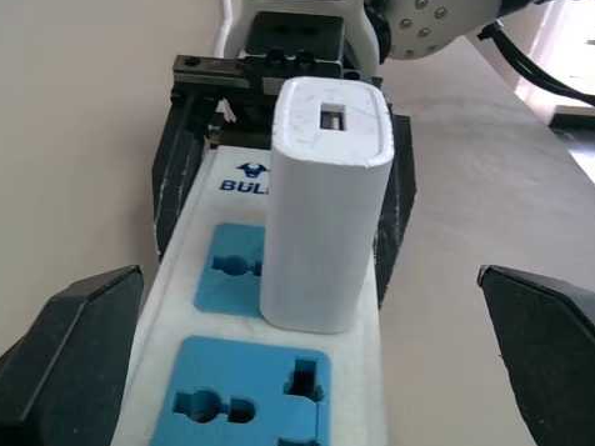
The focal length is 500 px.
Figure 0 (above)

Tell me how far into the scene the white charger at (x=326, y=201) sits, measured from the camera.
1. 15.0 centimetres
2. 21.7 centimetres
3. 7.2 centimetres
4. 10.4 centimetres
4
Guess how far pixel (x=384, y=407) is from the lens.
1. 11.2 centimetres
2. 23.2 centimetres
1
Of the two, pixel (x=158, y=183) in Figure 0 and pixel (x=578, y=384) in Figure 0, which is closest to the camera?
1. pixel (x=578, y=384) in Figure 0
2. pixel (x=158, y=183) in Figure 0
1
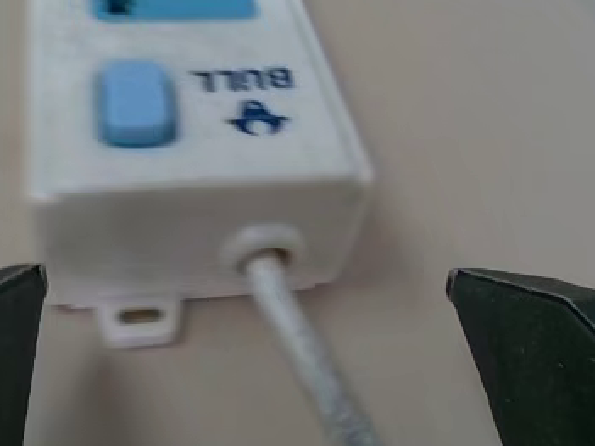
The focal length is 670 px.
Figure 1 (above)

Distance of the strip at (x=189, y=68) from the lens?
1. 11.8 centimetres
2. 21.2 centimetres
1
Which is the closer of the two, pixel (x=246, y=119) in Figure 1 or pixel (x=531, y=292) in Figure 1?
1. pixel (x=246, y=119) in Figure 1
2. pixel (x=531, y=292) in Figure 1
2
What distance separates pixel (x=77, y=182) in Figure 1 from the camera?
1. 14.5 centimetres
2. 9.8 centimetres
2
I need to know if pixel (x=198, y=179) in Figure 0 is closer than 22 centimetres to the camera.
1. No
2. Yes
2
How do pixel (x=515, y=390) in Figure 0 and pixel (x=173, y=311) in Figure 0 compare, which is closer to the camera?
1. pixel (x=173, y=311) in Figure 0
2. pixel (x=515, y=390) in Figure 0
2
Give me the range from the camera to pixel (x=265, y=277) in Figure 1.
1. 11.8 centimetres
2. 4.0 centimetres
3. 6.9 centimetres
1
